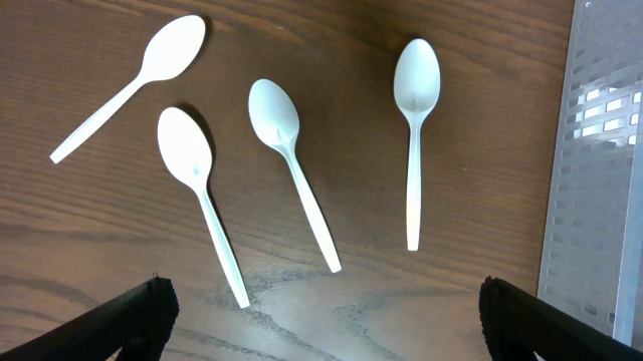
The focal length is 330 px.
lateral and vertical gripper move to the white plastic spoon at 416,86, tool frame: Right 3 in and up 1 in.
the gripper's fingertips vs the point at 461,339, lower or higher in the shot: Higher.
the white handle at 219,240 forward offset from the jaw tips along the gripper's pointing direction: 6 in.
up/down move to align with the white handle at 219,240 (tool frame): Down 3 in.
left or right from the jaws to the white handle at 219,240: Left.
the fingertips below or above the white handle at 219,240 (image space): Below.
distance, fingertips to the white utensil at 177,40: 10 in.
